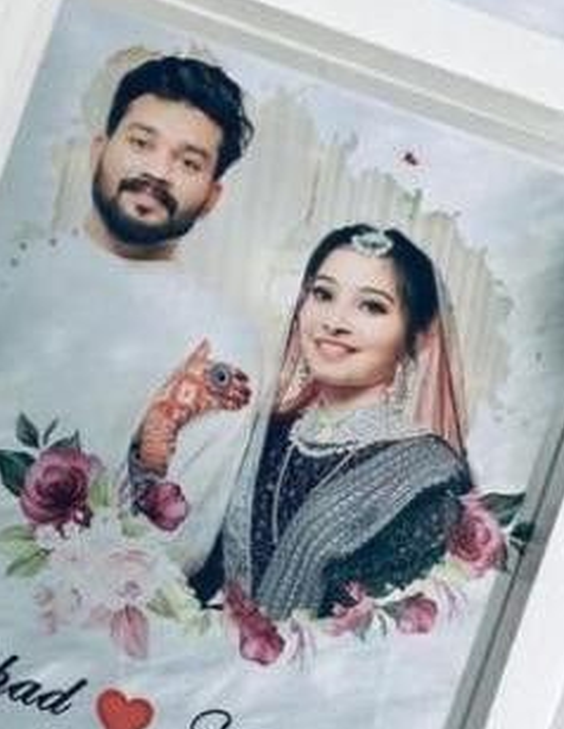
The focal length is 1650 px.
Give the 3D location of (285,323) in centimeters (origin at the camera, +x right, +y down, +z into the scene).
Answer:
(0, -1, 57)

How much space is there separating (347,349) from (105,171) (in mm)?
102

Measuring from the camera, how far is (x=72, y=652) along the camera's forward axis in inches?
22.2

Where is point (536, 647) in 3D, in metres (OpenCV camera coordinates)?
(0.09, 0.09, 0.55)

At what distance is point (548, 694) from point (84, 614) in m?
0.16

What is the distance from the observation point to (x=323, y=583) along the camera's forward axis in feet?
1.87

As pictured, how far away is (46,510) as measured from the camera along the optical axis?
57 cm

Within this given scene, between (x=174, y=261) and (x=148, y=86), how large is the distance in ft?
0.20

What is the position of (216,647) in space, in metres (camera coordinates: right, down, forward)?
(-0.02, 0.10, 0.57)

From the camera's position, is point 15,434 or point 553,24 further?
point 553,24

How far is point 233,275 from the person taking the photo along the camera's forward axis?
1.88 feet

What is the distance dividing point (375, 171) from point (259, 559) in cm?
14

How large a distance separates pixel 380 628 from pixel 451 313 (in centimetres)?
11

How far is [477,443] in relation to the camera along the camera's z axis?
0.58m

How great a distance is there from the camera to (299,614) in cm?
57

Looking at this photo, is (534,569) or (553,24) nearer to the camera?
(534,569)

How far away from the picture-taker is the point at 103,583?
565 mm

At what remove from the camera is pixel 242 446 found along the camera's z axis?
568mm

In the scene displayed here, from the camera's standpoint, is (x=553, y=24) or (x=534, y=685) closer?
(x=534, y=685)

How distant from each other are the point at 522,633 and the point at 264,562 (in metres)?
0.09

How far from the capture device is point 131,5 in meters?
0.58
